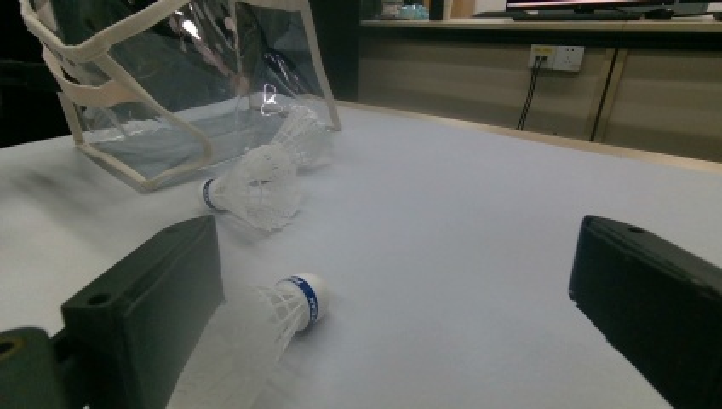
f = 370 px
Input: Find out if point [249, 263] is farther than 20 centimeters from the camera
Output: yep
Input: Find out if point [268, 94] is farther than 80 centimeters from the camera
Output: nope
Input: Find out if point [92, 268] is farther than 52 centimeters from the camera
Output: nope
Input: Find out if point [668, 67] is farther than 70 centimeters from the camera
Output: yep
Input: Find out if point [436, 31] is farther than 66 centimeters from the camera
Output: yep
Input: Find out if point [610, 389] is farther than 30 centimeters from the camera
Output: nope
